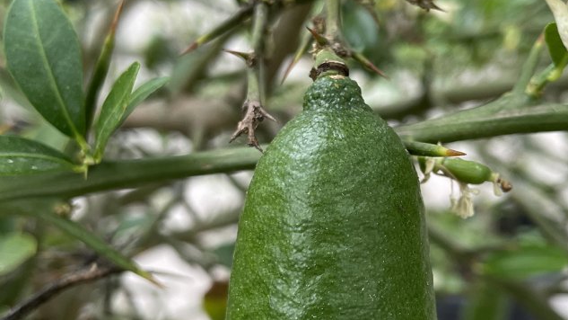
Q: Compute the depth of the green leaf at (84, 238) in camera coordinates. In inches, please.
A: Approximately 7in
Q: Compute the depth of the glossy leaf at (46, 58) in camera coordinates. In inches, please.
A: Approximately 7in
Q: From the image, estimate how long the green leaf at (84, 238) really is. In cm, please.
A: Approximately 2cm
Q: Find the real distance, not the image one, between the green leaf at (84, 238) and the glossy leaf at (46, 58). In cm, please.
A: Approximately 3cm
